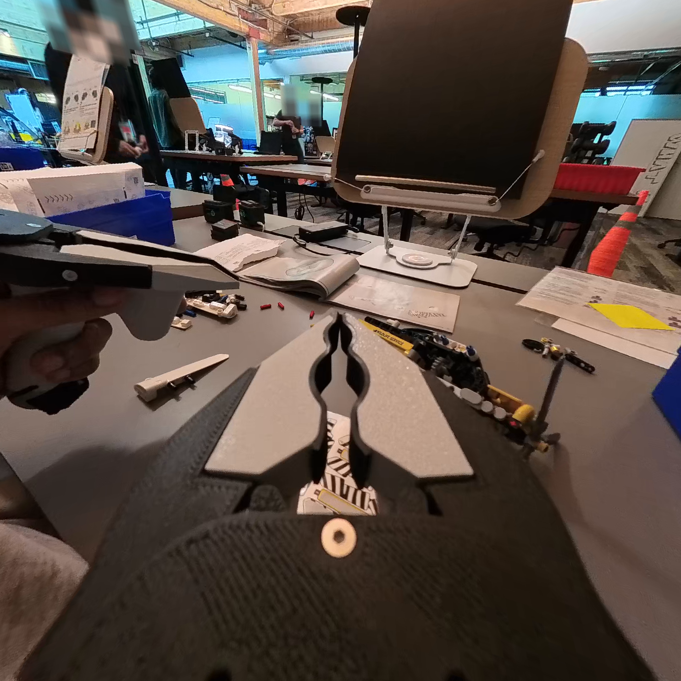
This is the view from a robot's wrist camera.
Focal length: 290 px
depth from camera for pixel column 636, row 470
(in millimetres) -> 221 millimetres.
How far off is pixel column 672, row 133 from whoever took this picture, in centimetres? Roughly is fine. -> 451 centimetres.
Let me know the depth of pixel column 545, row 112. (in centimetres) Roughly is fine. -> 39 centimetres.
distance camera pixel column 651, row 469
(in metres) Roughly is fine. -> 0.22 metres.
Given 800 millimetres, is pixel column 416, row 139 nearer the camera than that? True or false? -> True.
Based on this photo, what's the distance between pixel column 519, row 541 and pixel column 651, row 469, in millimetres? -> 278 millimetres.
